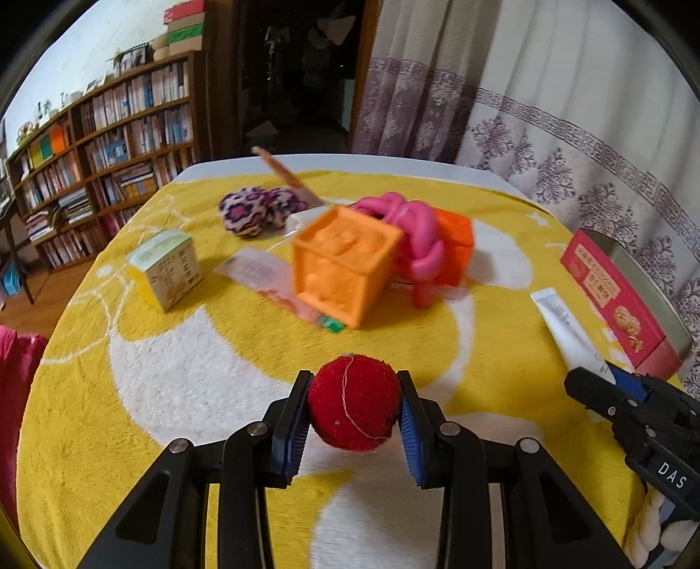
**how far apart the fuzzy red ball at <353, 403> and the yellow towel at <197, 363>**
~122 millimetres

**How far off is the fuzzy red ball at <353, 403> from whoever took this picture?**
~90 millimetres

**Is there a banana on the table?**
No, there isn't.

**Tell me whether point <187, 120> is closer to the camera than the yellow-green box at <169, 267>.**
no

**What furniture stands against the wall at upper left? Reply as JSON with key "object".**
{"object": "bookshelf"}

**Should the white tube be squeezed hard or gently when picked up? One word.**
Gently

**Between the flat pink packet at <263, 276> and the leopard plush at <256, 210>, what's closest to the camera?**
the flat pink packet

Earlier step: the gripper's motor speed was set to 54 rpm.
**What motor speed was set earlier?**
The motor speed was set to 54 rpm.

